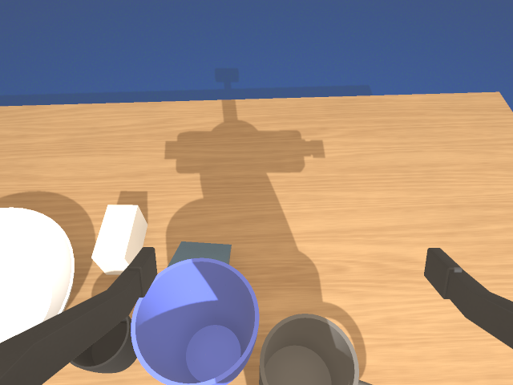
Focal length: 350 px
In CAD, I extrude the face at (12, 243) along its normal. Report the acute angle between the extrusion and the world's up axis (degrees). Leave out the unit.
44
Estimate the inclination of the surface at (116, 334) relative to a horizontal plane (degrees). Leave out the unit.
0
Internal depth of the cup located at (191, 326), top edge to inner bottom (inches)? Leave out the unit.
4.6
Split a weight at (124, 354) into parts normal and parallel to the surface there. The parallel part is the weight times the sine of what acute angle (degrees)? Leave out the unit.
87
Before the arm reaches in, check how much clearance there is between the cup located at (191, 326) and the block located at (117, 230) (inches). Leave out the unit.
3.2
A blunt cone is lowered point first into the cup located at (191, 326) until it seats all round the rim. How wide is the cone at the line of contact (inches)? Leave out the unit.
3.1
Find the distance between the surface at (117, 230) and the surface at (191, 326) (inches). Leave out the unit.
4.8
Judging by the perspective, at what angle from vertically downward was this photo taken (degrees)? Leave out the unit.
35
